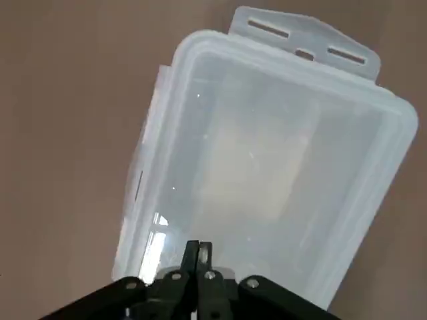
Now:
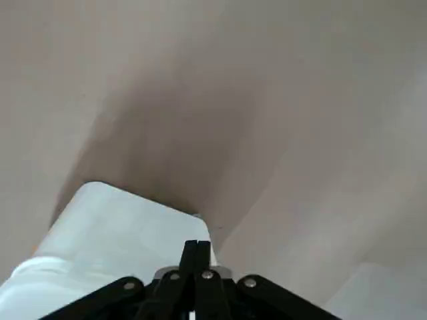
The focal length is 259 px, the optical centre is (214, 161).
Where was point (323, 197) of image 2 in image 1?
out of view
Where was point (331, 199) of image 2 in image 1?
out of view
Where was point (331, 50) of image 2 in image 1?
out of view
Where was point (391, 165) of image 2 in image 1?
out of view
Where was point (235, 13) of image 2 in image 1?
out of view
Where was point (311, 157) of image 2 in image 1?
[426, 4]
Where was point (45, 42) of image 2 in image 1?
out of view
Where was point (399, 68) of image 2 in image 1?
out of view
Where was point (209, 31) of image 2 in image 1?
out of view
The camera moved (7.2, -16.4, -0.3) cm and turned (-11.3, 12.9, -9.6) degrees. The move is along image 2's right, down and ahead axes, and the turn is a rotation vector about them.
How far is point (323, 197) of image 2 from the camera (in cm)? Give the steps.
Match in image 1: out of view, so can't triangulate
Depth ≈ 28.4 cm
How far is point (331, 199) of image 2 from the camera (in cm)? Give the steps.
Match in image 1: out of view, so can't triangulate
Depth ≈ 28.6 cm
